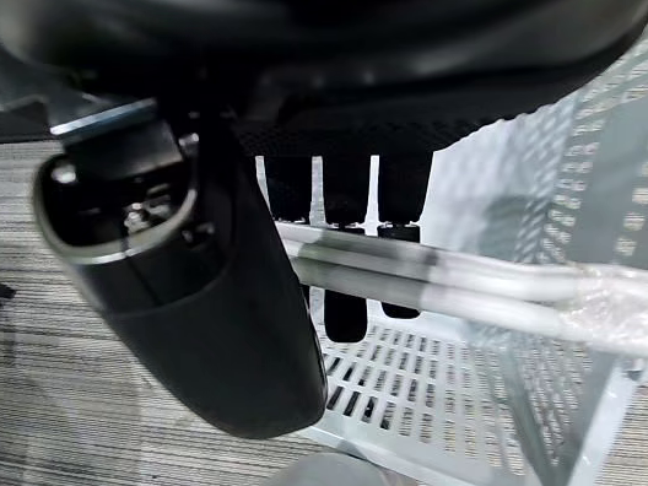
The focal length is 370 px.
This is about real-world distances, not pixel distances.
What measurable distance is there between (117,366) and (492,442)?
0.73 m

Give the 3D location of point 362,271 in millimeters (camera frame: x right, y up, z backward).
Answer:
(12, -9, -109)

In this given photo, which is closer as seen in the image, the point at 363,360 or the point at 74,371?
the point at 363,360

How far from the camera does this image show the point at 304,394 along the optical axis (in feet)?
0.26

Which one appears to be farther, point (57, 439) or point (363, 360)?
point (57, 439)

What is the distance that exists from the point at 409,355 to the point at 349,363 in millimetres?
68

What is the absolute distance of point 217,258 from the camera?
0.173 ft

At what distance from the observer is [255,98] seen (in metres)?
0.05

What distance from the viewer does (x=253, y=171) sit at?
0.07m

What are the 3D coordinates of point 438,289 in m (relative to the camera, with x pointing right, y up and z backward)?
(0.032, -0.013, -0.103)

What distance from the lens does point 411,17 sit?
0.147 ft

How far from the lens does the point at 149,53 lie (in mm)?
43

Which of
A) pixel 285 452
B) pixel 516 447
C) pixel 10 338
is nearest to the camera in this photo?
pixel 516 447

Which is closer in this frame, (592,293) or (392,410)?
(592,293)

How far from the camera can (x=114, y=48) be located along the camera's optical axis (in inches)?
1.68

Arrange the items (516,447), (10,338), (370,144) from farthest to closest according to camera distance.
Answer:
(10,338), (516,447), (370,144)

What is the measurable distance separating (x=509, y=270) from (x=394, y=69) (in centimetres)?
6.7

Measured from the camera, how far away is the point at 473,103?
0.189ft

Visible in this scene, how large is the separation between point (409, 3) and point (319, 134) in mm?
28

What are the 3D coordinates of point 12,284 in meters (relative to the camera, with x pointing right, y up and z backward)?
(-0.725, -0.096, -0.842)

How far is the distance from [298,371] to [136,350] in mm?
32

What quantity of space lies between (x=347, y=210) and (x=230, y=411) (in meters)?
0.07

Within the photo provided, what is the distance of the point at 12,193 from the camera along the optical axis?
37.05 inches
